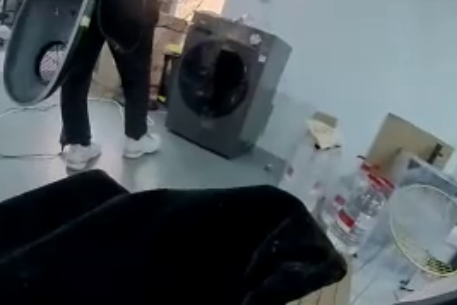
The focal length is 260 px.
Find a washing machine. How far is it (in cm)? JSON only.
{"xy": [228, 71], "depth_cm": 154.1}
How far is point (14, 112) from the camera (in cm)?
127.6
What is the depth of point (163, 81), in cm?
237.2
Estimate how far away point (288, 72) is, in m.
2.12
